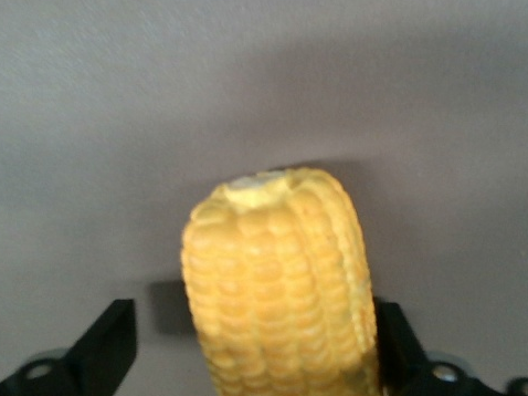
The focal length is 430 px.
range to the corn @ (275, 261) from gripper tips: 6.4 cm
